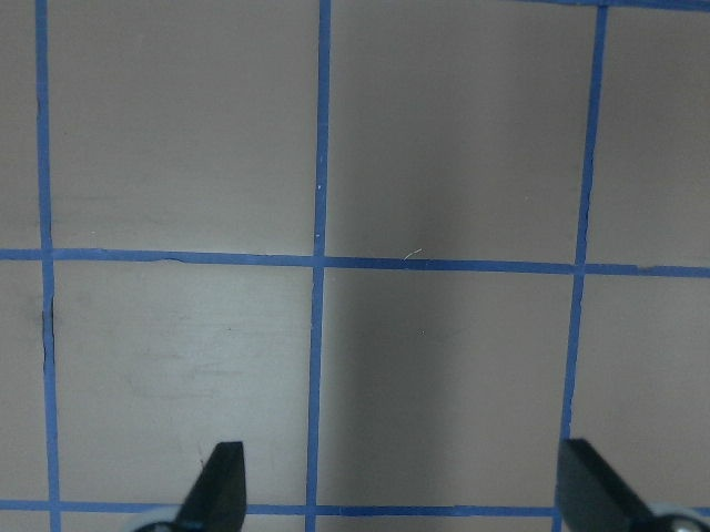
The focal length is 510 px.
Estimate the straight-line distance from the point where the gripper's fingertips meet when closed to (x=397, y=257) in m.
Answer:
0.313

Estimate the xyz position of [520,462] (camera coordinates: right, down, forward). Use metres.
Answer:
(0.154, 0.189, 0.490)

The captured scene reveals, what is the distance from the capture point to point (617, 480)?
12.1 cm

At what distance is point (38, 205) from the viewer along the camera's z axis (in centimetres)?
44.9

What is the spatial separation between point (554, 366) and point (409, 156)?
0.778 feet

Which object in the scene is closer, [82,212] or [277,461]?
[82,212]

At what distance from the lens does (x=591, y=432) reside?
490 mm

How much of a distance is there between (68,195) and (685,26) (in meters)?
0.566

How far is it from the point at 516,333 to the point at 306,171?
0.243m

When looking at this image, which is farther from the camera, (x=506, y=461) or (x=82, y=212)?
(x=506, y=461)

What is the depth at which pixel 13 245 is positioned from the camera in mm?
452

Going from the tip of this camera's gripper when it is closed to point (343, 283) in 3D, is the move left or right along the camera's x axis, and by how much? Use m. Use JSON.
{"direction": "left", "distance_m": 0.027}

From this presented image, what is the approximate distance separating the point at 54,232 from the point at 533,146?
431mm

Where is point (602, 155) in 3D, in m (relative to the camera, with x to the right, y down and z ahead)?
(0.219, -0.099, 0.463)

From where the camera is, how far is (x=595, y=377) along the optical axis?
484mm

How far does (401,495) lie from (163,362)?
0.255m

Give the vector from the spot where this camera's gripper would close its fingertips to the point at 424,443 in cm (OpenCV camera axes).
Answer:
(4.9, 11.1, 32.4)

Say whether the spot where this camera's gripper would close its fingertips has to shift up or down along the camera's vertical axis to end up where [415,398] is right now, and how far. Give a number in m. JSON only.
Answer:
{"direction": "down", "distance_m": 0.066}

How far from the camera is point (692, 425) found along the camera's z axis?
0.493 meters

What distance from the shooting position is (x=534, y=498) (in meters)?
0.495

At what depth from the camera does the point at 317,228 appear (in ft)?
1.510

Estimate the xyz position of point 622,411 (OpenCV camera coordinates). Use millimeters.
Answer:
(251, 140, 489)

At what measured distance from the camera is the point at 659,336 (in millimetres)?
482

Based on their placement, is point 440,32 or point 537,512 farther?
point 537,512

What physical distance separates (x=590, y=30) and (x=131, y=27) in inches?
15.69
